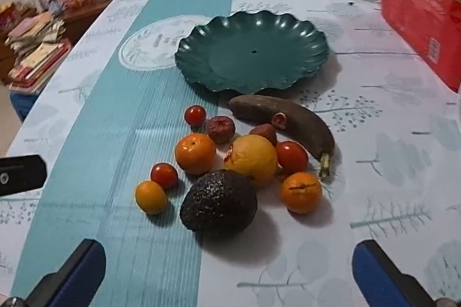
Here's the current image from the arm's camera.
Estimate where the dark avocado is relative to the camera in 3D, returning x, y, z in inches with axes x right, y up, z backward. [-0.3, -1.7, -9.8]
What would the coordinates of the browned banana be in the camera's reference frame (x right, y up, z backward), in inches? [2.7, 1.7, -13.2]
